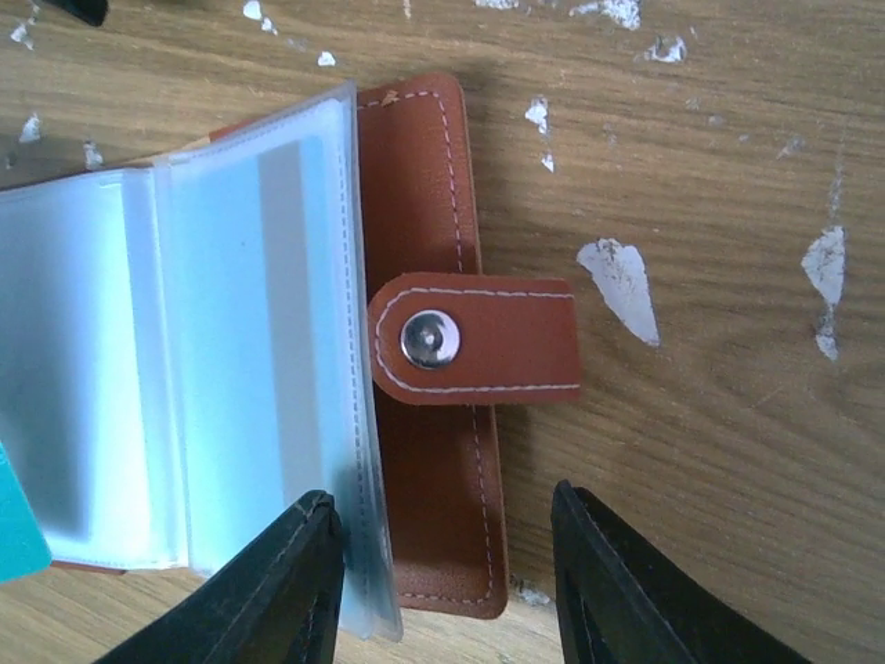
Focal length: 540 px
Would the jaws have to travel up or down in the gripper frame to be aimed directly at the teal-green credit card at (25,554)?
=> Down.
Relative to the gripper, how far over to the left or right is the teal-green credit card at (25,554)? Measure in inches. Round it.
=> Left by 4 in.
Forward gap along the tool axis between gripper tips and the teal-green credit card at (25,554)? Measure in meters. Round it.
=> 0.02 m.
